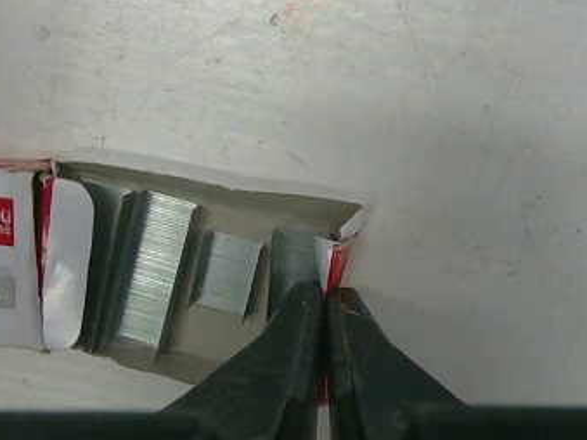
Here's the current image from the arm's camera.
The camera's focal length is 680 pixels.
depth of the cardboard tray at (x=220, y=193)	0.148 metres
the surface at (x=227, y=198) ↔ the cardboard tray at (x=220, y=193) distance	0.002 metres
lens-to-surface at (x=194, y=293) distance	0.151 metres
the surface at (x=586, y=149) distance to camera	0.140 metres
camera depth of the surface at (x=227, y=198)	0.148 metres
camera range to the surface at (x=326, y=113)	0.143 metres
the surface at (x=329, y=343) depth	0.126 metres
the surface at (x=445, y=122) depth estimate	0.141 metres
